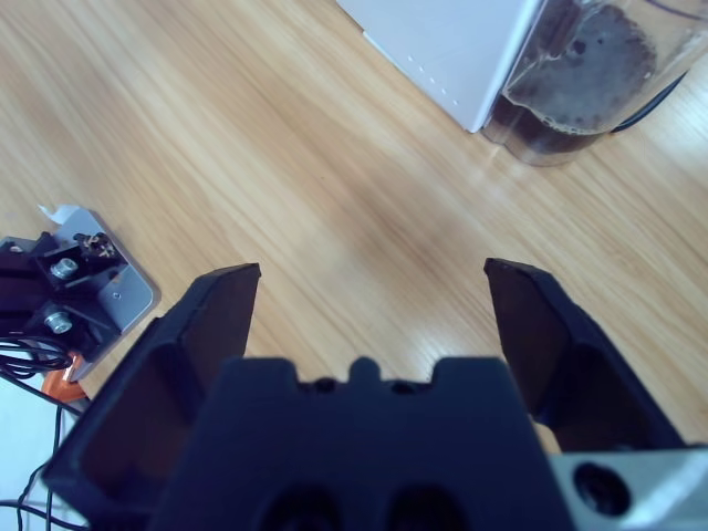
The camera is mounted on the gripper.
**Does the spot at (x=251, y=71) lie farther from the camera than the spot at (x=524, y=289)? Write 1 for yes and 0 for no.**
1

**How far is the spot at (x=136, y=128) from where the picture was taken? (in centimeters) A rough figure will do. Just the number.**
28

**Of the two, the spot at (x=401, y=254) and the spot at (x=547, y=316), which one is farther back?**
spot at (x=401, y=254)

